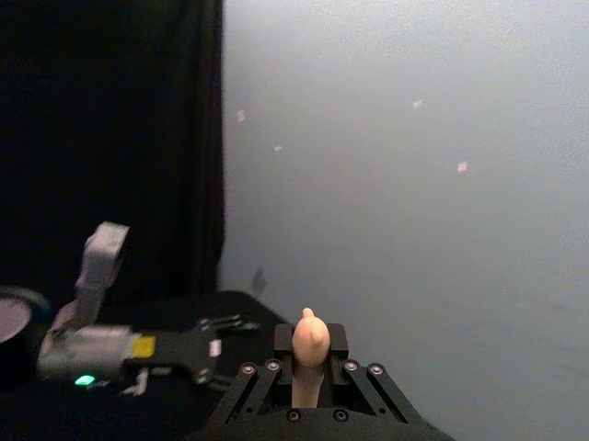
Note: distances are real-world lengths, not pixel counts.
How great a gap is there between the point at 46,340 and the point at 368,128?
1.644ft

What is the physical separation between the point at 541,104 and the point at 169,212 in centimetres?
87.3

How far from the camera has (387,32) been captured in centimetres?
53.9

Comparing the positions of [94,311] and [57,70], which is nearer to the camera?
[94,311]

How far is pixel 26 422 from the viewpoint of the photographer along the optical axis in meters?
0.448

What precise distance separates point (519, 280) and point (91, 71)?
37.45 inches

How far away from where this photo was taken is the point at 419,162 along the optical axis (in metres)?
0.505

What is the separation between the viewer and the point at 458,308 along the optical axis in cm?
46.6

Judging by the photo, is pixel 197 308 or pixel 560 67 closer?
pixel 560 67

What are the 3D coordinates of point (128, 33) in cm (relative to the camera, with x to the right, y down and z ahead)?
(-40.0, -45.7, 87.5)

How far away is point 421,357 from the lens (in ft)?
1.692

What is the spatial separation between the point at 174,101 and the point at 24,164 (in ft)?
1.243

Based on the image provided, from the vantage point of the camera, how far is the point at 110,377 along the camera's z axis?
36.6cm

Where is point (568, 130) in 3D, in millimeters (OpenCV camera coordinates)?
(278, -92, 363)

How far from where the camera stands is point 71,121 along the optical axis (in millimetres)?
841

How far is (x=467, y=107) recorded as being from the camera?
0.446 metres

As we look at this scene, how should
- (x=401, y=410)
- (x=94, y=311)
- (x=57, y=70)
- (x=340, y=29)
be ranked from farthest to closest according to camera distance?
(x=57, y=70) → (x=340, y=29) → (x=94, y=311) → (x=401, y=410)
